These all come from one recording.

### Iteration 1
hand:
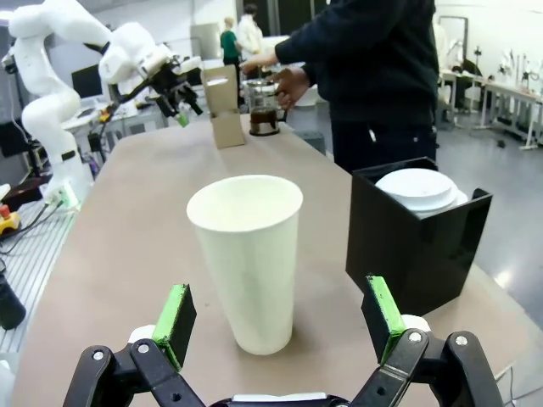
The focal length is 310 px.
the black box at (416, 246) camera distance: 245 millimeters
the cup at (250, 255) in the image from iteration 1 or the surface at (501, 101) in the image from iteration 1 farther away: The surface at (501, 101) in the image from iteration 1
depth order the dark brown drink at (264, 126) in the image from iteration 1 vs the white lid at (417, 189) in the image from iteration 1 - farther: The dark brown drink

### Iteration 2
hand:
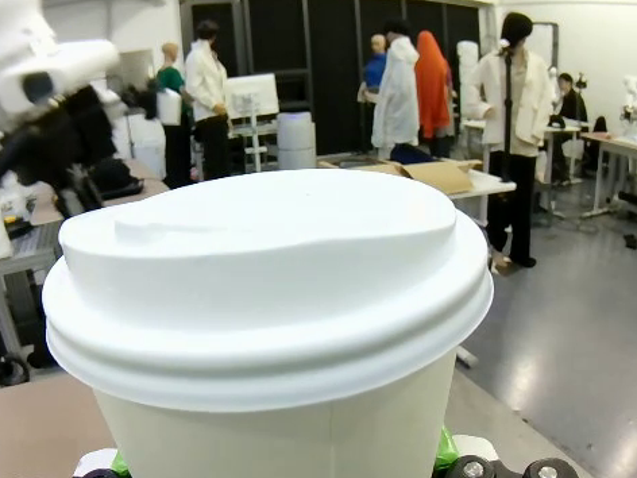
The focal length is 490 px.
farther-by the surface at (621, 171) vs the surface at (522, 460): 3087 millimeters
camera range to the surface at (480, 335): 2511 millimeters
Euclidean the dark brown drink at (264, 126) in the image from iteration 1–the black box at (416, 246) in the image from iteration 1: 762 millimeters
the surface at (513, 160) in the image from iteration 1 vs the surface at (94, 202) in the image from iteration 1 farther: The surface at (513, 160) in the image from iteration 1

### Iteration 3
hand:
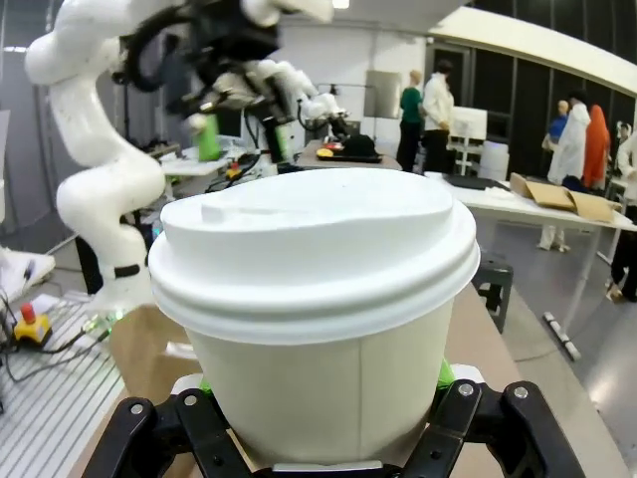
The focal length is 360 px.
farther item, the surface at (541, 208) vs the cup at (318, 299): The surface at (541, 208)

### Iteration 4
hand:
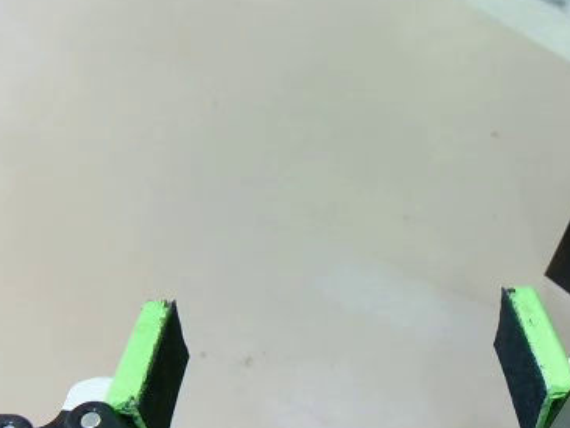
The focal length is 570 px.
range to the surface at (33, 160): 414 millimeters
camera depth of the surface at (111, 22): 489 millimeters
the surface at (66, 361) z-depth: 322 millimeters
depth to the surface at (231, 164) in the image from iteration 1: 751 millimeters
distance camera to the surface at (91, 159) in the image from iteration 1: 2343 millimeters
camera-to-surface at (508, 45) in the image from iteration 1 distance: 4424 millimeters
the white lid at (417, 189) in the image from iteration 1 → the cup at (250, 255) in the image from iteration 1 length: 172 millimeters
